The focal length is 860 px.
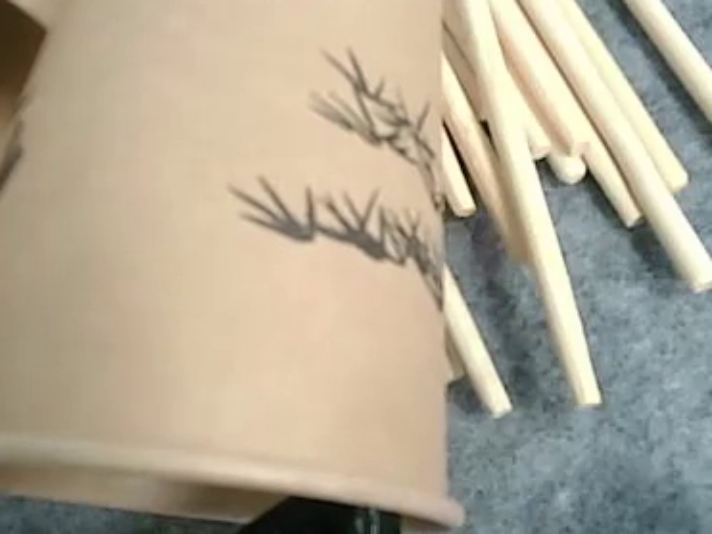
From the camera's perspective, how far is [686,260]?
0.474ft

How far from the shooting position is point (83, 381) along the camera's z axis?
79 mm

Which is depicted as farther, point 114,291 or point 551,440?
point 551,440

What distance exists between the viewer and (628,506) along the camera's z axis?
0.139 meters

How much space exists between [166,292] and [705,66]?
12.0cm

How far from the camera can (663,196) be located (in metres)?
0.149

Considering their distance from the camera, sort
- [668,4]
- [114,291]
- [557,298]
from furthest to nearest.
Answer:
[668,4], [557,298], [114,291]

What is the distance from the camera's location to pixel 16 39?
0.183 metres

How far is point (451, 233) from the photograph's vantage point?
0.162 m

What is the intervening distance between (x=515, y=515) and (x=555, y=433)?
1.6 centimetres

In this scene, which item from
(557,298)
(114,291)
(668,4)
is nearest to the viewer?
(114,291)

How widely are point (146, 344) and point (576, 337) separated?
81mm

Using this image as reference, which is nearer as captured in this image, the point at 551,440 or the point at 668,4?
the point at 551,440

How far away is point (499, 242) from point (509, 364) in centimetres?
2.3

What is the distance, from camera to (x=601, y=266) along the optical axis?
0.507 feet

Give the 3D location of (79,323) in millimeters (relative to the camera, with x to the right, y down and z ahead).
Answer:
(-25, 5, 82)

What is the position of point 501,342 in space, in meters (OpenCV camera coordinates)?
(0.026, 0.014, 0.153)

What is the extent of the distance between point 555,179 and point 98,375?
0.105 meters

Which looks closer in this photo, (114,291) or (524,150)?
(114,291)

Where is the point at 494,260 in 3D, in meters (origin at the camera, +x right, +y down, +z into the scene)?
(0.025, -0.001, 0.158)

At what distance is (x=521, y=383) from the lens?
150 mm

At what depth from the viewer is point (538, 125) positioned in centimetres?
16.1
